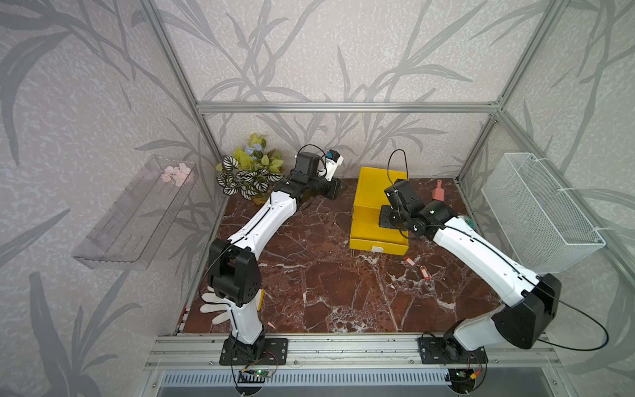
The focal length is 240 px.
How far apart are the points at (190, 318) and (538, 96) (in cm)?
138.0
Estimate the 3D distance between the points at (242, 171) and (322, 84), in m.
0.447
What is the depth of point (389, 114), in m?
1.016
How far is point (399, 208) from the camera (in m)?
0.601
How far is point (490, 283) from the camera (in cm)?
46.4
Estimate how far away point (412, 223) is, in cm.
54.8
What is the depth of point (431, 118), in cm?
103.3
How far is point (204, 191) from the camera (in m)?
1.069
